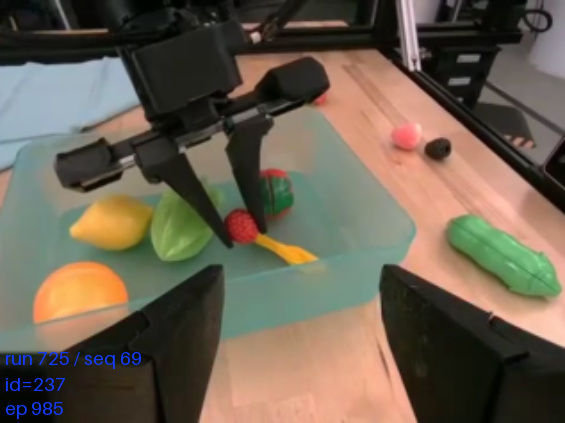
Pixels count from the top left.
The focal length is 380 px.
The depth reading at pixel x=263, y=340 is 9.7 inches.
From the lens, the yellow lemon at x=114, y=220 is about 11.0 inches away.
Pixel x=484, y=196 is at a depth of 14.8 inches.
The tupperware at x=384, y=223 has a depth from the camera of 11.1 inches.
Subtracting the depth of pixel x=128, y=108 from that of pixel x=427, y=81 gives 4.3 inches.
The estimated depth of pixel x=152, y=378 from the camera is 2.2 inches.
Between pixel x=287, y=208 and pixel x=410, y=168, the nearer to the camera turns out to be pixel x=287, y=208.
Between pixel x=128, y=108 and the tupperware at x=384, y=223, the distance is 14.4 inches.
